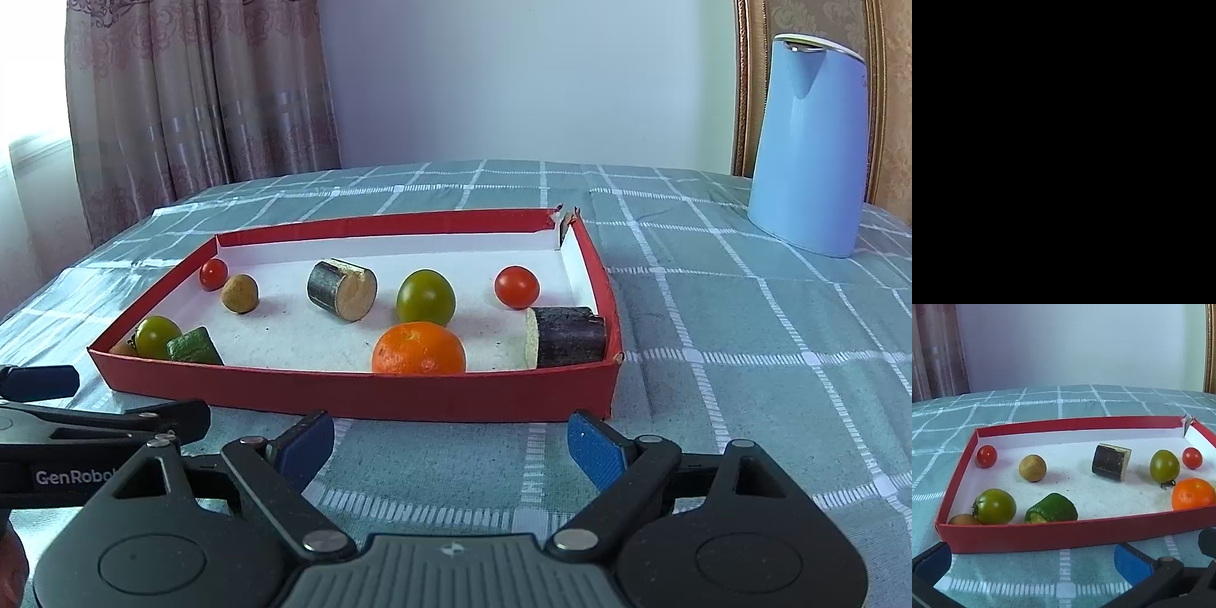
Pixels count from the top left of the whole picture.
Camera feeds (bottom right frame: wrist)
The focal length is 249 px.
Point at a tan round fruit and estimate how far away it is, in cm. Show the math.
Location: (1033, 468)
Edge pixels: (1032, 454), (1032, 482)
Apparent size = 482 - 454 = 28 px
Real size ≈ 3.0 cm
Distance from the camera = focal length × real size / apparent size = 249 × 3.0 / 28 = 26.7 cm
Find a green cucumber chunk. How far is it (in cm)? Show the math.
Location: (1051, 508)
Edge pixels: (1028, 509), (1074, 506)
Apparent size = √((1074 - 1028)² + (509 - 506)²) = 46 px
Real size ≈ 3.6 cm
Distance from the camera = focal length × real size / apparent size = 249 × 3.6 / 46 = 19.5 cm
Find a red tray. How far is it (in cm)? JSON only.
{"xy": [1094, 536], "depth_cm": 18.2}
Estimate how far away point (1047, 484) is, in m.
0.27
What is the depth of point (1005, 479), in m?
0.28
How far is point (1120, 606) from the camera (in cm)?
6.4
